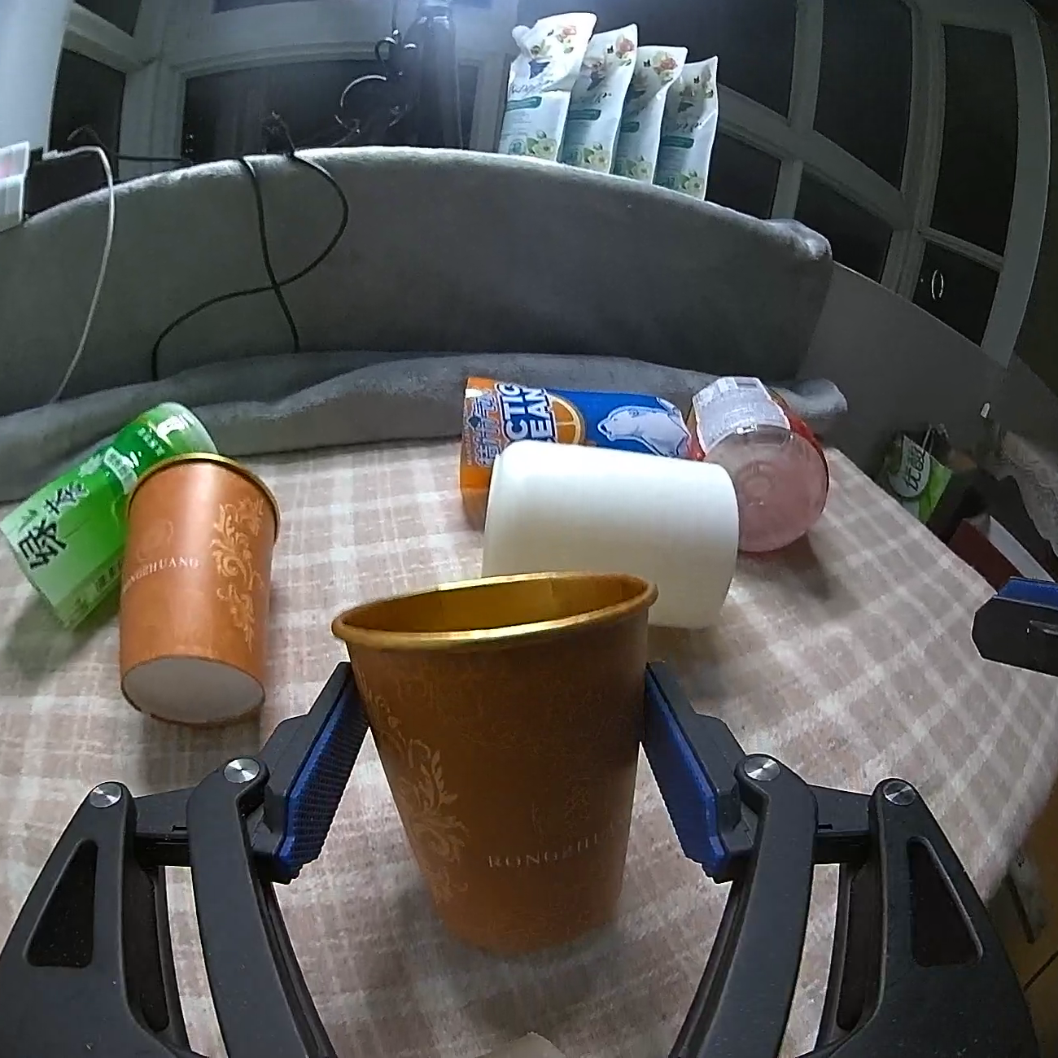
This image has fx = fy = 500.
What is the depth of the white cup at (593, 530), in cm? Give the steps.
Physical size: about 9.6 cm
Edges: (486, 515), (736, 551)
Size in pixels = sqrt((736 - 486)^2 + (551 - 515)^2) = 253 px
Depth = focal length * physical size / size in pixels = 500 * 9.6 / 253 = 19.0 cm
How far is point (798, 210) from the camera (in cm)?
104.0
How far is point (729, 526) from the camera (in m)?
0.176
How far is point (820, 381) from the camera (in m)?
0.422
